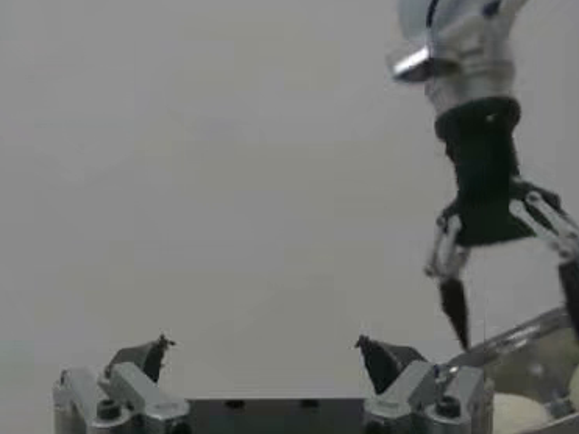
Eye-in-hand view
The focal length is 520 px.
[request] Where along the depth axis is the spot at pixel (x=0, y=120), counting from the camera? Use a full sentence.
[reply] The depth of the spot at pixel (x=0, y=120) is 68.6 centimeters.
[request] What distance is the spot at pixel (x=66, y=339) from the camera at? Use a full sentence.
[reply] Measured from the camera, the spot at pixel (x=66, y=339) is 64.0 centimeters away.
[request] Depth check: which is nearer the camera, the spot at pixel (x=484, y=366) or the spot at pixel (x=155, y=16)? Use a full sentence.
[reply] Checking the spot at pixel (x=484, y=366) against the spot at pixel (x=155, y=16), the one with less depth is the spot at pixel (x=484, y=366).
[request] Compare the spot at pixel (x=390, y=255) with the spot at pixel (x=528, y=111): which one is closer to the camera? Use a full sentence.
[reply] Measured from the camera, the closer of the spot at pixel (x=390, y=255) and the spot at pixel (x=528, y=111) is the spot at pixel (x=390, y=255).
